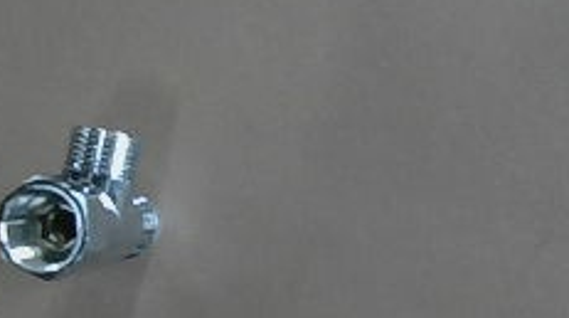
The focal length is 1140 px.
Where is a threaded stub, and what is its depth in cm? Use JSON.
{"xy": [99, 149], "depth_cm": 30.6}
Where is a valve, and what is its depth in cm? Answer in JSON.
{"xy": [75, 220], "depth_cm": 30.2}
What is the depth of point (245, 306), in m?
0.334
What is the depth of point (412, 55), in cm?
32.4
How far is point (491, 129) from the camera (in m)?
0.320
